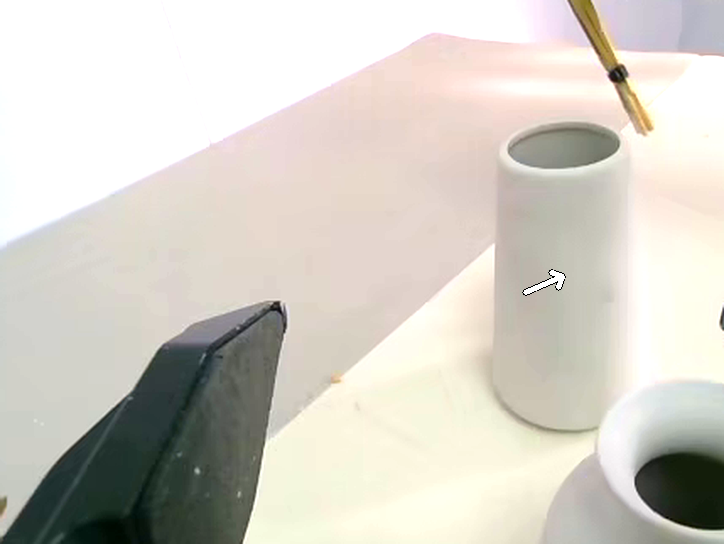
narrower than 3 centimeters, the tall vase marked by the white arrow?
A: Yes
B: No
B: No

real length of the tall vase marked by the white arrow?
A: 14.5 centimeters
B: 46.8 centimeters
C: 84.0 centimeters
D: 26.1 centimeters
A: 14.5 centimeters

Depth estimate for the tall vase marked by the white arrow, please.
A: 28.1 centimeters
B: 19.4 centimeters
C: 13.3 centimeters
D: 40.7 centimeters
A: 28.1 centimeters

